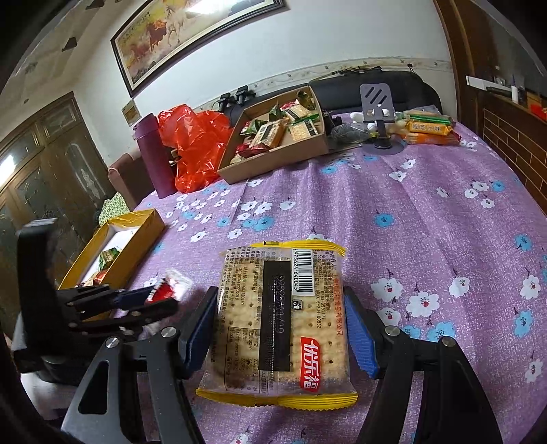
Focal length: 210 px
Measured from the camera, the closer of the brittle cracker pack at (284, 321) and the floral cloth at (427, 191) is the brittle cracker pack.
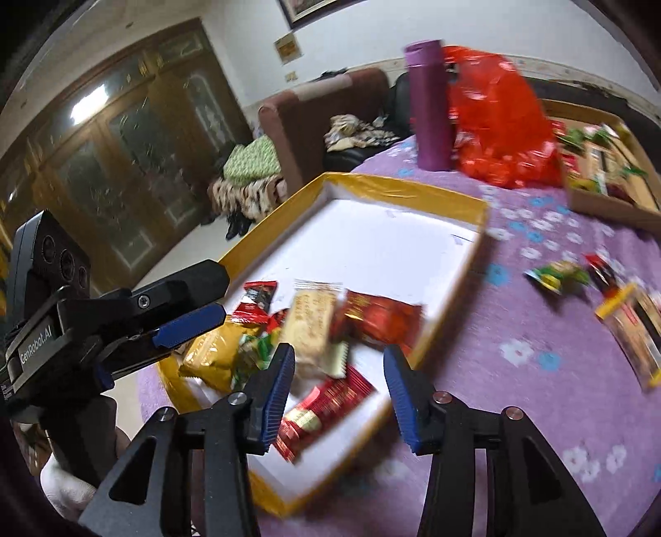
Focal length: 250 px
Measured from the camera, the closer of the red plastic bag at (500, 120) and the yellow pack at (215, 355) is the yellow pack.
